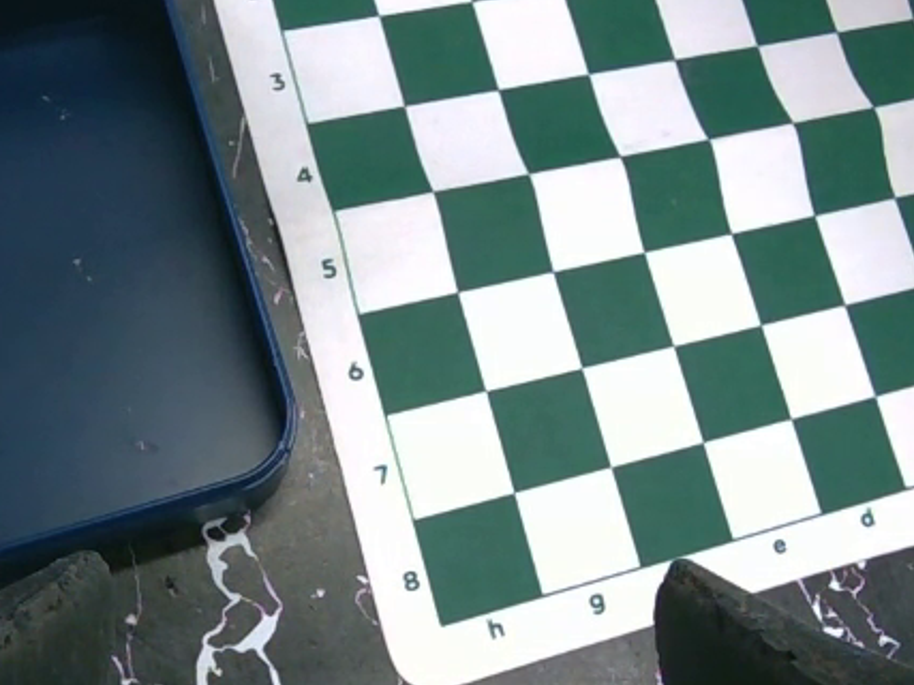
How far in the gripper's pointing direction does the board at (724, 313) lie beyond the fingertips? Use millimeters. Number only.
183
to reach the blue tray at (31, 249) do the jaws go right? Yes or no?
no
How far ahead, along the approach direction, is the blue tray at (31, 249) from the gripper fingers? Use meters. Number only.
0.172
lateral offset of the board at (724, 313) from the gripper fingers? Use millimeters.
124 right
